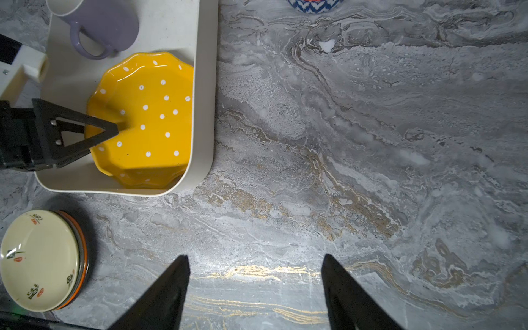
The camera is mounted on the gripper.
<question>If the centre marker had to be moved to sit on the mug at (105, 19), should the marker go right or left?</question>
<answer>Left</answer>
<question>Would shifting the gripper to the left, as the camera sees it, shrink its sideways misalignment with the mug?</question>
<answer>Yes</answer>
